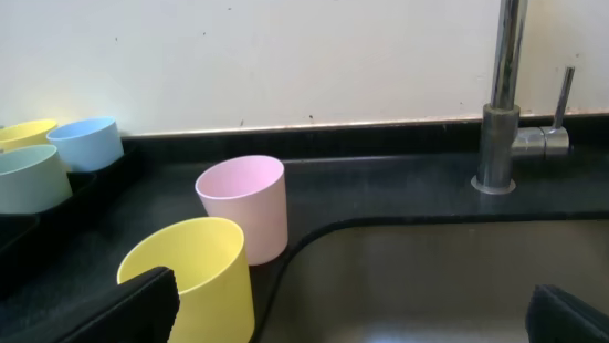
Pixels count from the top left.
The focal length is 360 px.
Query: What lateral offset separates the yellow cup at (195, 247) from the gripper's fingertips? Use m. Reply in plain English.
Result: I'd say 0.120 m to the left.
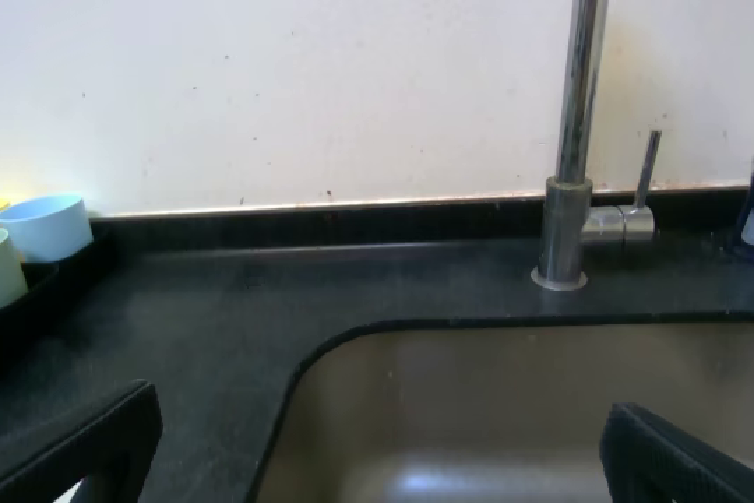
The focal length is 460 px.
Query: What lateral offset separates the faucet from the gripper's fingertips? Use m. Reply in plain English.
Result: I'd say 0.162 m to the right.
